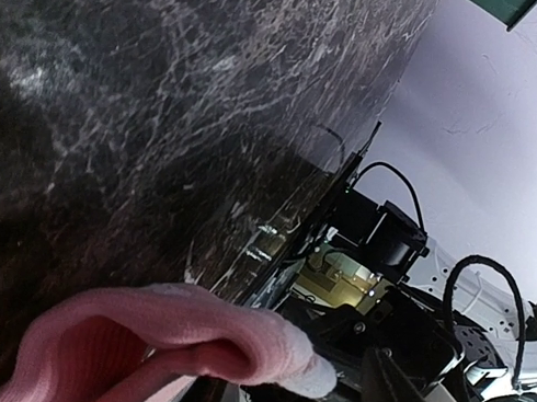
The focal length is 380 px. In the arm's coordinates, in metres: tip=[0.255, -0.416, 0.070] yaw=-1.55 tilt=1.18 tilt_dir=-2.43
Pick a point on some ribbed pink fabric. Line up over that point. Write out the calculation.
Ribbed pink fabric: at (83, 377)
Spot straight below the gripper: (135, 251)
Gap right in the image ~ -0.034 m
Gap up in the image ~ 0.016 m (as if seen from straight overhead; perspective puts the point's pixel below the landing spot)
Image right, in the arm's axes = (cos(yaw), sin(yaw)) = (cos(-1.55), sin(-1.55)) = (0.021, -1.000)
Image up, in the arm's axes = (-sin(yaw), cos(yaw)) = (1.000, 0.021)
Move = gap right * image right + gap up * image up = -0.034 * (0.021, -1.000) + 0.016 * (1.000, 0.021) = (0.015, 0.034) m
New position = tip + move = (0.255, -0.416) + (0.015, 0.034) = (0.270, -0.382) m
Distance to move = sqrt(0.015**2 + 0.034**2) = 0.037 m
Already lined up (within 0.02 m)? 0.037 >= 0.02, so no
